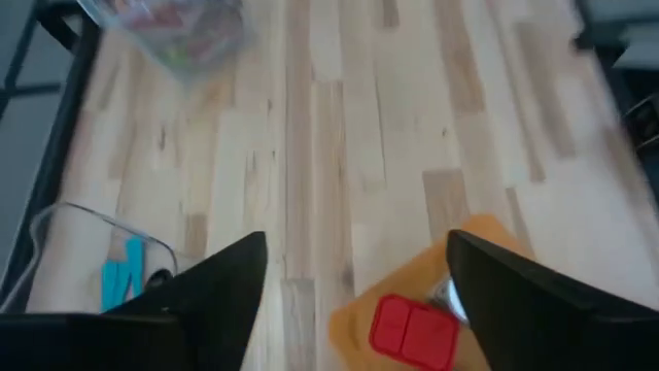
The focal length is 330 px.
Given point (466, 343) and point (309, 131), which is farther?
point (309, 131)

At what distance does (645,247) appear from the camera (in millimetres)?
331

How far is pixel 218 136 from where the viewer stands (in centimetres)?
45.0

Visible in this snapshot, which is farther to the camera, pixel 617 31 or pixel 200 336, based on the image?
pixel 617 31

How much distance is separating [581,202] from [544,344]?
1.202ft

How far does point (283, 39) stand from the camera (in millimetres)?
494

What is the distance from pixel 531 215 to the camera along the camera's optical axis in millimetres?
357

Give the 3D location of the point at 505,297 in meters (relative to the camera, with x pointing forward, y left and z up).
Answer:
(0.077, -0.041, -0.025)

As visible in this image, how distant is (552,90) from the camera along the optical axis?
40.4cm

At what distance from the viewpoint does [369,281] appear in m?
0.36

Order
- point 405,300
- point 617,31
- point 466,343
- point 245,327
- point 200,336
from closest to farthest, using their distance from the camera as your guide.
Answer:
point 200,336 < point 245,327 < point 405,300 < point 466,343 < point 617,31

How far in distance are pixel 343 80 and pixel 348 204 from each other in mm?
177

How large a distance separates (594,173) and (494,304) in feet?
1.24

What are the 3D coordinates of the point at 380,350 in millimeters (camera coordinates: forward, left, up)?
(264, -39, -129)

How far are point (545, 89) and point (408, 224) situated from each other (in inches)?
9.50

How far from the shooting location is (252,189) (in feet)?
1.36

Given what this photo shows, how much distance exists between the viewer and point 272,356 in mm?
344

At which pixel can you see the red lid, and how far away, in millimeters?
(412, 330), 262 millimeters
